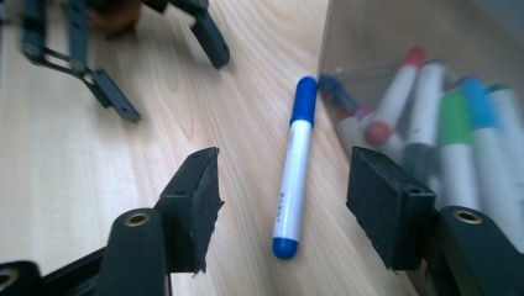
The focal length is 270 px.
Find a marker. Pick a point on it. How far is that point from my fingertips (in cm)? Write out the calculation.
Where the fingertips would meet: pixel (282, 163), depth ≈ 11.2 cm
Marker: pixel (295, 179), depth ≈ 16.4 cm
Forward = object depth - fingertip depth = 16.4 - 11.2 = 5.2 cm
Right of the fingertips ≈ 1.2 cm
Down from the fingertips ≈ 1.3 cm
Straight-line distance = √(forward² + right² + down²) = √(5.2² + 1.2² + 1.3²) = 5.5 cm
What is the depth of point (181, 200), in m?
0.069
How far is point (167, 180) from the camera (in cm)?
17.5
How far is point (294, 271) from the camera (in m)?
0.150
